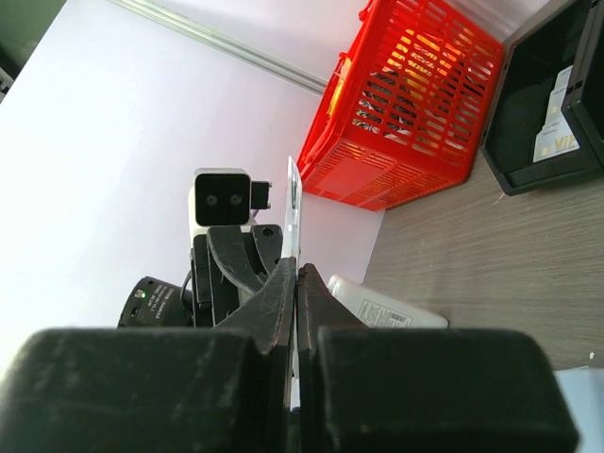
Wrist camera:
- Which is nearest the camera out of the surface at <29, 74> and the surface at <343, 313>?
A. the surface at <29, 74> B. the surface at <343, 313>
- B.
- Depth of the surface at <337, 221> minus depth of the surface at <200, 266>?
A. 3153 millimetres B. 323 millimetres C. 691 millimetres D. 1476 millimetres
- C.
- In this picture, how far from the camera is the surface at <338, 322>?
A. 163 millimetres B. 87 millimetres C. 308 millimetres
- B.
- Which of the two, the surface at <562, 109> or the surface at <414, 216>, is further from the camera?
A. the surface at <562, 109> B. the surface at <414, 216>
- B.
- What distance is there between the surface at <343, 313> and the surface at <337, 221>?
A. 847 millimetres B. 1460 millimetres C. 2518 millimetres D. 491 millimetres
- A.
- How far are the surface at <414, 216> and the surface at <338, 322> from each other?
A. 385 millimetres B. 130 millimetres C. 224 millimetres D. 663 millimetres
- D.
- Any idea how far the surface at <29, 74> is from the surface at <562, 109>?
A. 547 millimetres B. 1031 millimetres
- B.
